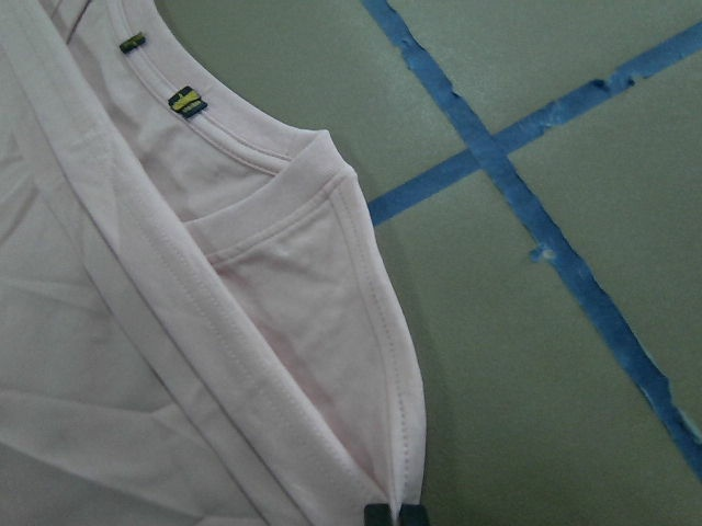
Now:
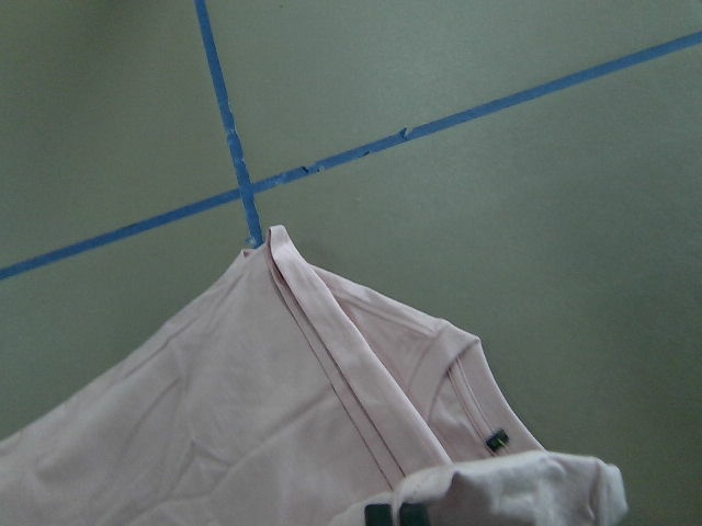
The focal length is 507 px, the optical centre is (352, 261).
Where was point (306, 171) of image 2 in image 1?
[604, 89]
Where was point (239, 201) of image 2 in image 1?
[481, 173]
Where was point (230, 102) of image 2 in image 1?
out of view
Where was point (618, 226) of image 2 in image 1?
out of view
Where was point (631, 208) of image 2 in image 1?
out of view
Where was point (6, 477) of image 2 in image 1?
out of view
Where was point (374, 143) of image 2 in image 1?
out of view
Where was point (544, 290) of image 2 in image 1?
out of view
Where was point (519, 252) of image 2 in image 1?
out of view
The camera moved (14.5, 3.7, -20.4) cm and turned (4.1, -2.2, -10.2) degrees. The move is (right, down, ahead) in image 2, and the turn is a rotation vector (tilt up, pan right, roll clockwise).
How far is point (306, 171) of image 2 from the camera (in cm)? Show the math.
Match in image 1: (604, 89)
Lens distortion: small
Without the rotation = (604, 89) rotated by (-4.1, 2.2, 10.2) degrees = (647, 174)
Parallax in x = 647 - 306 = 341 px
Pixels from centre = 647 - 352 = 295 px
Depth = (focal length × move right - pixels from centre × move ahead) / parallax = (507 × 14.5 - 295 × (-20.4)) / 341 = (7351.5 - (-6018)) / 341 = 13369.5 / 341 = 39.2 cm
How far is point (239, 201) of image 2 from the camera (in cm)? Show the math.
Match in image 1: (481, 173)
Lens distortion: small
Without the rotation = (481, 173) rotated by (-4.1, 2.2, 10.2) degrees = (511, 235)
Parallax in x = 511 - 239 = 272 px
Pixels from centre = 511 - 352 = 159 px
Depth = (focal length × move right - pixels from centre × move ahead) / parallax = (507 × 14.5 - 159 × (-20.4)) / 272 = (7351.5 - (-3243.6)) / 272 = 10595.1 / 272 = 39.0 cm
